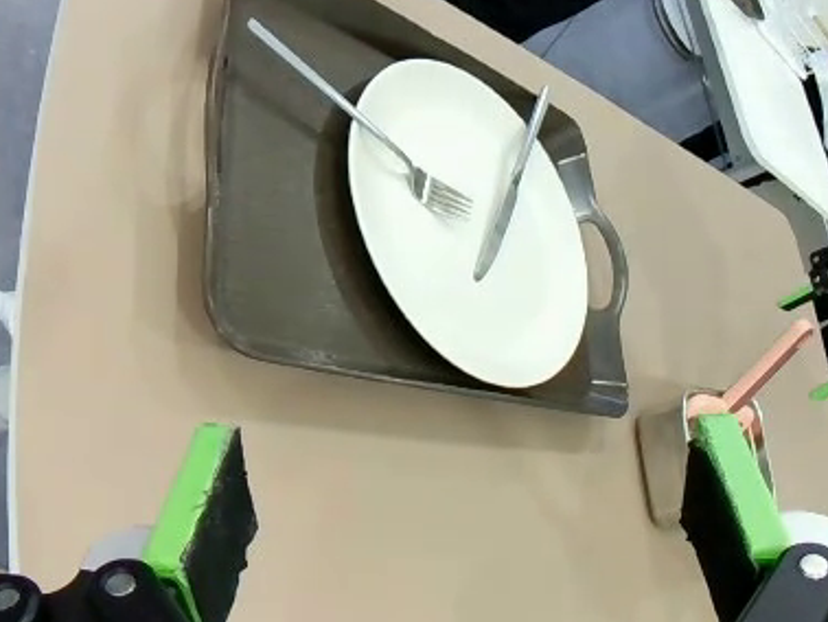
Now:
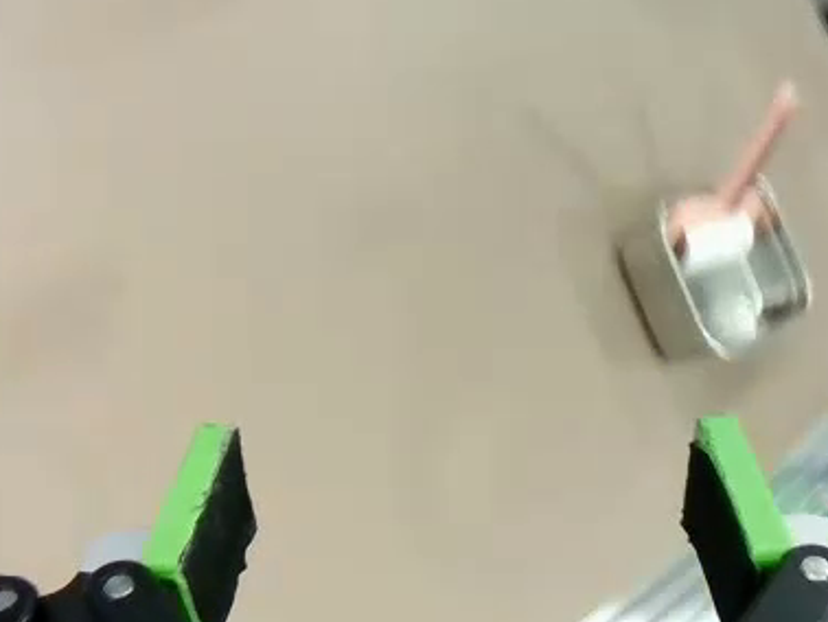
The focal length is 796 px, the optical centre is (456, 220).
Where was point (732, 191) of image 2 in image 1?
[736, 397]
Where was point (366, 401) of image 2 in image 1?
[439, 464]
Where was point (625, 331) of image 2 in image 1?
[628, 487]
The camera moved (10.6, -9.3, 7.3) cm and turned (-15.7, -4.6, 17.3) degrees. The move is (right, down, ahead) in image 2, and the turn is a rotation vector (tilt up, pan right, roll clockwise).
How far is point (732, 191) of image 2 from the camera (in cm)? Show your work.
Match in image 1: (736, 397)
Lens distortion: too large to triangulate
Depth ≈ 59.7 cm
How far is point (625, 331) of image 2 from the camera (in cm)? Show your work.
Match in image 1: (628, 487)
Lens distortion: too large to triangulate
Depth ≈ 57.8 cm
